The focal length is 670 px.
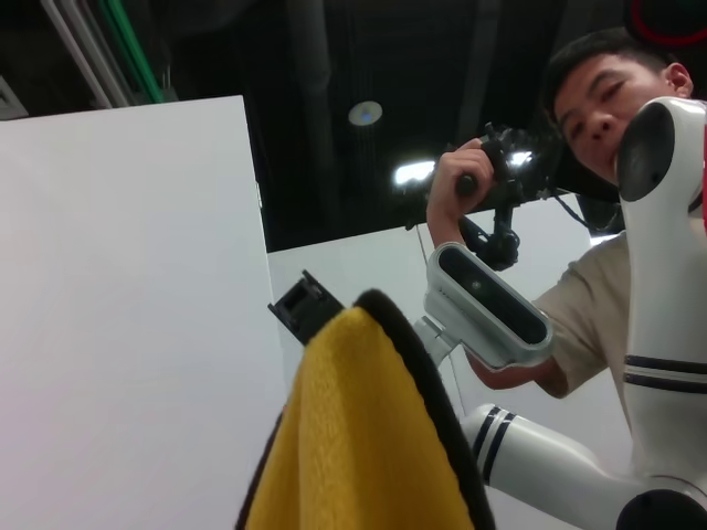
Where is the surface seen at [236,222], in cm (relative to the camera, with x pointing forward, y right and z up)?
(94.6, -15.4, 6.5)

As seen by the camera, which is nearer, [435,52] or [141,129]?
[141,129]

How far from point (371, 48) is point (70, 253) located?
9.952 feet

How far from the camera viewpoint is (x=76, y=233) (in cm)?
92.0

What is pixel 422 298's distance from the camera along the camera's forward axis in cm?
153.3

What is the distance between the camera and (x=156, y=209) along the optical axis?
945 millimetres

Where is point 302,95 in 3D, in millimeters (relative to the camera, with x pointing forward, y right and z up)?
(3454, -228, 887)

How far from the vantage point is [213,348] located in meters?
0.858

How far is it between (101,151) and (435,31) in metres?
2.946

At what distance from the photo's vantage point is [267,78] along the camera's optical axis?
132.87 inches

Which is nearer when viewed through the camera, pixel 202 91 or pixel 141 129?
pixel 141 129

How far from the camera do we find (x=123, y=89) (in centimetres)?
270.3

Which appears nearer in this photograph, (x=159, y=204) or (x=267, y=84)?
(x=159, y=204)

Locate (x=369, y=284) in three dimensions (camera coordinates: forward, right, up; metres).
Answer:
(1.565, 0.053, -0.037)

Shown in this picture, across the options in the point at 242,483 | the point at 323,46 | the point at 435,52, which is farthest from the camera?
the point at 435,52

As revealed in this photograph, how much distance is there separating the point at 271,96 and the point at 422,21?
87.5cm

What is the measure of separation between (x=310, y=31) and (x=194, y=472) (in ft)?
8.327

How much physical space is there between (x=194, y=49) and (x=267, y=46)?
1.094ft

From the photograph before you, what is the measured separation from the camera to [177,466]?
789 millimetres

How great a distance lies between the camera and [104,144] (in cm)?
99.1

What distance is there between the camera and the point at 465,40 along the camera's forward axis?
12.066 feet

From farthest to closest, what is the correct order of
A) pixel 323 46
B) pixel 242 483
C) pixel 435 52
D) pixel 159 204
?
pixel 435 52
pixel 323 46
pixel 159 204
pixel 242 483

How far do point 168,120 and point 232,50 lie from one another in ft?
7.582
